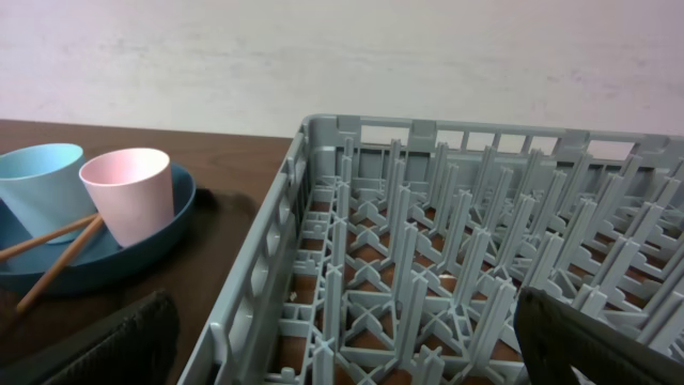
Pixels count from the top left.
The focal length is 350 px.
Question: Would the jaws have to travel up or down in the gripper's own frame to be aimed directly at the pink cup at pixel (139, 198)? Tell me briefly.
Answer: The gripper should go down.

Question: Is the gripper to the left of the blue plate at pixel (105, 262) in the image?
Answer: No.

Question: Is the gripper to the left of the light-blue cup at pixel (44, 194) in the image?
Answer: No.

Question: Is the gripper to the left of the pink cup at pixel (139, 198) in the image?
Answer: No.

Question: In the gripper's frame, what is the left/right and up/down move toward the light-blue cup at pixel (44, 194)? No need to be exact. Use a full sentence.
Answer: It's 27 centimetres to the left and 6 centimetres down in the gripper's frame.

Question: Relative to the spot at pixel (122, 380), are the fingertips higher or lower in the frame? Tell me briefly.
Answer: In the frame, the fingertips appear higher than the spot at pixel (122, 380).

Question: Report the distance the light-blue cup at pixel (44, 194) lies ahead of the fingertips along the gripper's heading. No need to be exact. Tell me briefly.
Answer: 21 centimetres.

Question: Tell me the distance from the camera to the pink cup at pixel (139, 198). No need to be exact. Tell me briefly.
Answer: That's 31 centimetres.

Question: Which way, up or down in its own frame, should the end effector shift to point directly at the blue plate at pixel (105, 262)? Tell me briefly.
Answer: Move the gripper down.

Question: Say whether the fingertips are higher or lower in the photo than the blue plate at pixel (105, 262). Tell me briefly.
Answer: The fingertips are lower in the photo.

